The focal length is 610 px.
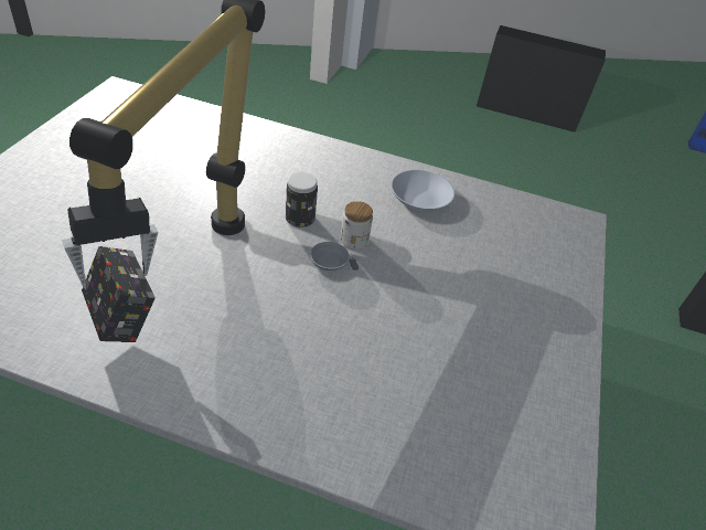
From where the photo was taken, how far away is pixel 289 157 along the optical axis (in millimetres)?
1822

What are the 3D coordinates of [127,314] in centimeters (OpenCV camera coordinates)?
(-41.2, 9.0, 110.7)

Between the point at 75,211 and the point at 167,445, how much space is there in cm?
101.1

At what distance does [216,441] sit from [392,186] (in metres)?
0.87

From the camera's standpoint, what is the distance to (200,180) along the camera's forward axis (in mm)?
1695

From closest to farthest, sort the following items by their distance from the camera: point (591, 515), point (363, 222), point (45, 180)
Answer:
point (591, 515), point (363, 222), point (45, 180)

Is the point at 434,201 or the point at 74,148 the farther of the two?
the point at 434,201

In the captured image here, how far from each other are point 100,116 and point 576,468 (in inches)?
64.28

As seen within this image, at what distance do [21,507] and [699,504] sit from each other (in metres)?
1.98

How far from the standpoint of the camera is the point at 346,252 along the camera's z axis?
1510mm

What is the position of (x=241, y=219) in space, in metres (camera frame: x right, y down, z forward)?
(-0.285, -0.117, 1.544)

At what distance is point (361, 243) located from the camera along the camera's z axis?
154.4cm

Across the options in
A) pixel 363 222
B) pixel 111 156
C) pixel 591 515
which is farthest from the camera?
pixel 363 222

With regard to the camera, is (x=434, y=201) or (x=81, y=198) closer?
(x=81, y=198)

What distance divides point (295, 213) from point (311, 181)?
9.4 centimetres

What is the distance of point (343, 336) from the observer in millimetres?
1353

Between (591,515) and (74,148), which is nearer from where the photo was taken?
(74,148)

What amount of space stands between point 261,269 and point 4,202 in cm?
69.0

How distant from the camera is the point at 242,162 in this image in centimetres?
144.1

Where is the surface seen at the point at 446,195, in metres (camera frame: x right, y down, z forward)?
(0.267, -0.197, 1.736)

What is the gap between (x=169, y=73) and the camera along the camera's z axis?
1.08 meters

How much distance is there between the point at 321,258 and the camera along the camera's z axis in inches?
59.72

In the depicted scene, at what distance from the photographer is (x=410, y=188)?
5.802ft
